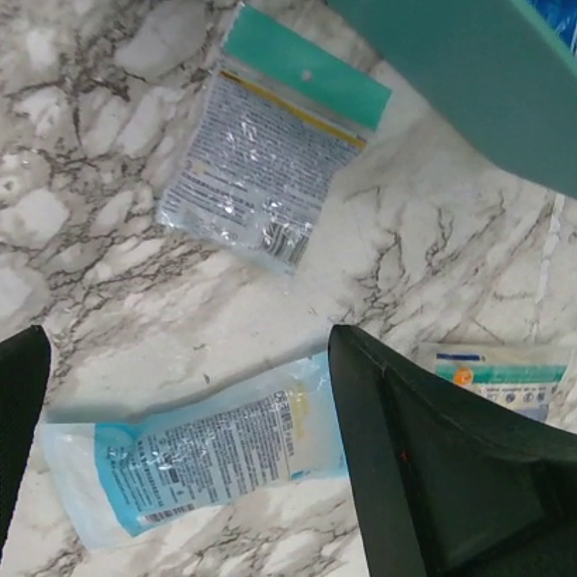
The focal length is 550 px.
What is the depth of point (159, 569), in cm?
33.7
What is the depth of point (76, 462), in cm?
27.3
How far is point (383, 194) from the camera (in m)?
0.26
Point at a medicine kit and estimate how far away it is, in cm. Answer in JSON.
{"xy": [436, 10], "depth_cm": 14.9}
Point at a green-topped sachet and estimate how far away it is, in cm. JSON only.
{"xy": [275, 158], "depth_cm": 23.4}
